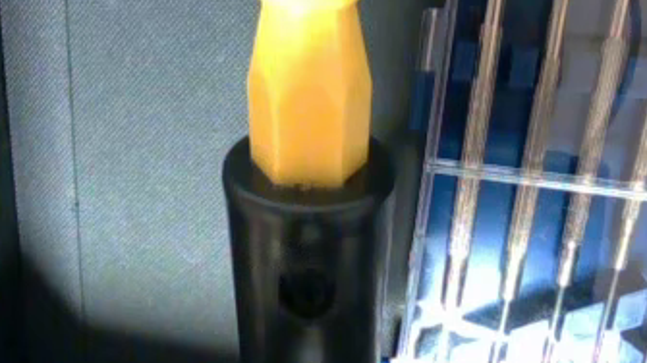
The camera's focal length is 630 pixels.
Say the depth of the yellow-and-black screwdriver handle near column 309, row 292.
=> 69 millimetres.
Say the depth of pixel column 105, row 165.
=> 153 millimetres.
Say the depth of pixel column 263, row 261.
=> 69 millimetres.
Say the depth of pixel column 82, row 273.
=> 161 millimetres.
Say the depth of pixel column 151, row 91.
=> 146 millimetres.
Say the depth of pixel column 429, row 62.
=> 127 millimetres.
